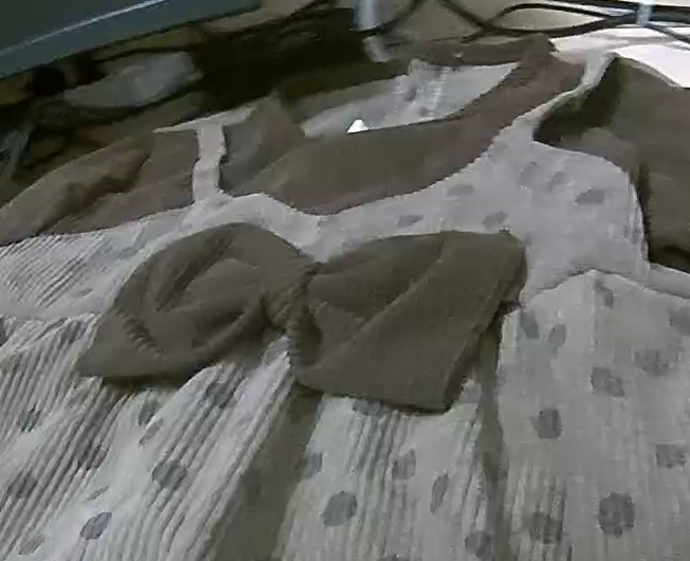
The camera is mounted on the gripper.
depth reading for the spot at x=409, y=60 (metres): 0.461
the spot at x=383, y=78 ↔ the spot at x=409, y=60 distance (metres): 0.019
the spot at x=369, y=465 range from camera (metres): 0.176
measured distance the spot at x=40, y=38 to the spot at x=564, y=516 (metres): 0.370
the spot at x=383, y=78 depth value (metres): 0.463
